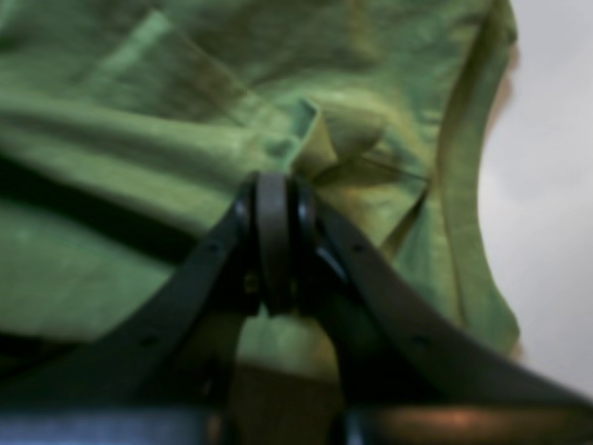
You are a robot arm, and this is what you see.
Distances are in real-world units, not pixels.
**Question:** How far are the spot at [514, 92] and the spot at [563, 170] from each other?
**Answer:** 0.043 metres

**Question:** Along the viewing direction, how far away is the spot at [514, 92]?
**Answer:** 0.165 metres

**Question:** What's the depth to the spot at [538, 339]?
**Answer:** 0.153 metres

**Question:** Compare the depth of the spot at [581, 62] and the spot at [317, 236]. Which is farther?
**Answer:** the spot at [581, 62]

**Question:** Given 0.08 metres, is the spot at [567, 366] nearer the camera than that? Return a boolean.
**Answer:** false

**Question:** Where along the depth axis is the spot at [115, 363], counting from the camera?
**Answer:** 0.051 metres

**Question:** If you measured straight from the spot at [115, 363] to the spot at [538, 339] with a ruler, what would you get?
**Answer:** 0.173 metres

